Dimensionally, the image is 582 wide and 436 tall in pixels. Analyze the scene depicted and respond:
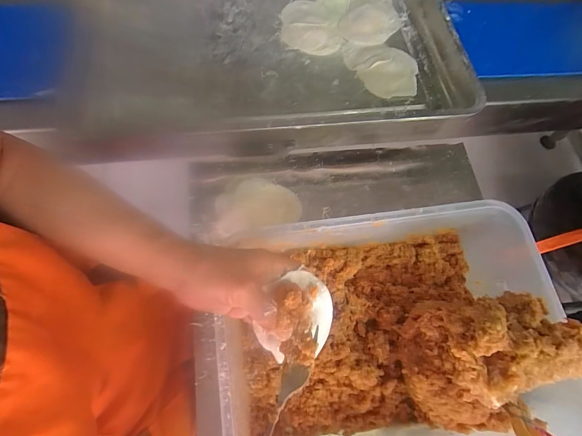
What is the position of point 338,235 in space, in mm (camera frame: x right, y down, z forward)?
(60, 22, 372)

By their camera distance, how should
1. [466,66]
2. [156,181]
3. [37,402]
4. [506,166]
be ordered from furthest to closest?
[506,166] → [156,181] → [466,66] → [37,402]

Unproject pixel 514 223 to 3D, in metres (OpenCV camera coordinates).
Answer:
(0.274, 0.007, 0.366)

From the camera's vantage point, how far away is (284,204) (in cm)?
47.0

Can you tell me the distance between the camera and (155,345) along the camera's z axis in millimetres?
378

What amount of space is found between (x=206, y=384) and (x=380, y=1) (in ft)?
2.373

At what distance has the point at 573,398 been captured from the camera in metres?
0.321

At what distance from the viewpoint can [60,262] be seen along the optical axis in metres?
0.266

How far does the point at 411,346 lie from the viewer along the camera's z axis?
14.65 inches

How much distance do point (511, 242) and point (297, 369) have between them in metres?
0.327

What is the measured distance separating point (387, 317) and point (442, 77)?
1.306 ft

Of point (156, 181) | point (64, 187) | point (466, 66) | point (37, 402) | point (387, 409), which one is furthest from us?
point (156, 181)

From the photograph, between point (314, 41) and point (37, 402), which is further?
point (314, 41)

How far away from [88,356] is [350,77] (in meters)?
0.500

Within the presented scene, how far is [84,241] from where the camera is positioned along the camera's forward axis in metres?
0.260

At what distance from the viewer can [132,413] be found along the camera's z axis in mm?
327

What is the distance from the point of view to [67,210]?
0.256 meters

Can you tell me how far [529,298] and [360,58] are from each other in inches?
16.65

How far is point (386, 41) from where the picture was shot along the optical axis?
52.2cm

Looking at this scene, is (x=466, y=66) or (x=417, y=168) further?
(x=417, y=168)

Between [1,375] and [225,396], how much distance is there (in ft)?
0.545

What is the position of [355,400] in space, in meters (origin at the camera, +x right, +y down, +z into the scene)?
(0.079, 0.224, 0.365)

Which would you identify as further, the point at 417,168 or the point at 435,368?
the point at 417,168
